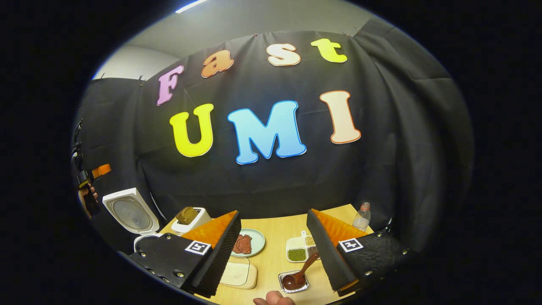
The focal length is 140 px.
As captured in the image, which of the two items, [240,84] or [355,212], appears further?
[240,84]

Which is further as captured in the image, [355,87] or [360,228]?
[355,87]

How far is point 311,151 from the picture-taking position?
60.6cm

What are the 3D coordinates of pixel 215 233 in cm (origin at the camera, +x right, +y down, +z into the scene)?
(-4.5, 7.3, 8.7)

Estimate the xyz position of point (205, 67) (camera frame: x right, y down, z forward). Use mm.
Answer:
(-401, -605, 595)

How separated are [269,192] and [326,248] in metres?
0.599

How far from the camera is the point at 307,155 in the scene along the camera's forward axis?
61.1 cm

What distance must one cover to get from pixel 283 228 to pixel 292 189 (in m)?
0.221

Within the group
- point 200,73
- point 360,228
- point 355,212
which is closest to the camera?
point 360,228

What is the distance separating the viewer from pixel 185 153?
66.0 centimetres

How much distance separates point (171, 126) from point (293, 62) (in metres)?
0.819

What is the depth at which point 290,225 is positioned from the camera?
0.549m

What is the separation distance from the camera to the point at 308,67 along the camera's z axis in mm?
562

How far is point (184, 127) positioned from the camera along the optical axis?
25.18 inches

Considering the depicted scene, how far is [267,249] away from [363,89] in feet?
3.241

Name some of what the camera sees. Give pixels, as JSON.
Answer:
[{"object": "small metal tray", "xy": [304, 287]}]

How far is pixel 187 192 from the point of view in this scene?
693mm

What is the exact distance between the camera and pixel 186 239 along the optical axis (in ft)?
0.207
